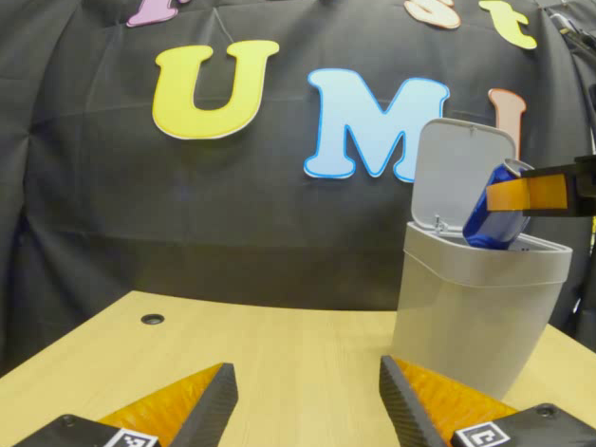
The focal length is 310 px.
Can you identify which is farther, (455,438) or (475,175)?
(475,175)

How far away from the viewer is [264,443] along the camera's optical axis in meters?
0.309

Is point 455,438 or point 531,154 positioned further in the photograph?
point 531,154

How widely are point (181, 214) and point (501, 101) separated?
3.269ft

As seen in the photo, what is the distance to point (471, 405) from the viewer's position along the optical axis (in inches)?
3.31

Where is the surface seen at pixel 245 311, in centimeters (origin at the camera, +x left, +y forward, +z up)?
(13.7, 74.7, -25.8)

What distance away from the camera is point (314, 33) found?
682 millimetres

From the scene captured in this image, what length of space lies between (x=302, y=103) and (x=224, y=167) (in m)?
0.267

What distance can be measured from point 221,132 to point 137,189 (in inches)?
11.23

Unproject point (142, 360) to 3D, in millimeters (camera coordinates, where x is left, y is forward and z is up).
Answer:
(303, 477, -297)

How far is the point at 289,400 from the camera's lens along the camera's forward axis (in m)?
0.414

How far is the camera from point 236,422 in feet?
1.145

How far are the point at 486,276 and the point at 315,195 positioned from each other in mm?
499

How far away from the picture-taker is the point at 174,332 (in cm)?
60.1

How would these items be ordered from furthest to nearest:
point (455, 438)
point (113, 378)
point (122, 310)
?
point (122, 310) > point (113, 378) > point (455, 438)

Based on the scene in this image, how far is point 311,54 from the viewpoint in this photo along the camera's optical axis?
0.692 meters

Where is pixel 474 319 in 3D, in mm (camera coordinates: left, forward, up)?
(-223, 320, -135)

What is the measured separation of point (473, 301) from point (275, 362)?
0.387 m

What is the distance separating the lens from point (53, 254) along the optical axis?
0.752 meters

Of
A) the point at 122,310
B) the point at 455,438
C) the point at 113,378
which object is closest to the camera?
the point at 455,438

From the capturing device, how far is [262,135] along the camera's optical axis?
28.41 inches

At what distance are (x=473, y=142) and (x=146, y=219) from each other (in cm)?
78.9
